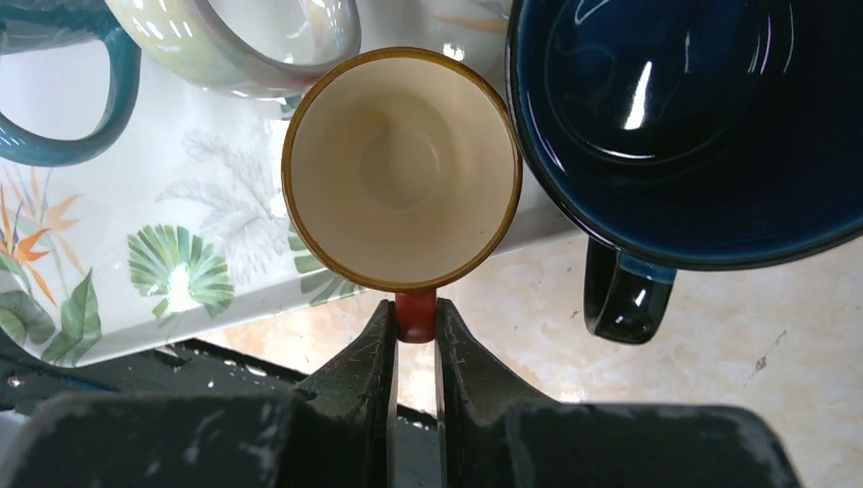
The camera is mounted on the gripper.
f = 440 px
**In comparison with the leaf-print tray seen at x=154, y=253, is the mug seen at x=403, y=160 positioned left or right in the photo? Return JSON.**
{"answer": "right"}

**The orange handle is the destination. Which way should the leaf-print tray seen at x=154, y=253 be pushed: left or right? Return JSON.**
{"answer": "right"}

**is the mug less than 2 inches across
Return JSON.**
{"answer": false}

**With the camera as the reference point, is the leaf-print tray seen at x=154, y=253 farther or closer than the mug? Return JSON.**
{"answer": "farther"}

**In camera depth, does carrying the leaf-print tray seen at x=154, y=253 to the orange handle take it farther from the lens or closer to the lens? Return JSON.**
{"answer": "closer"}

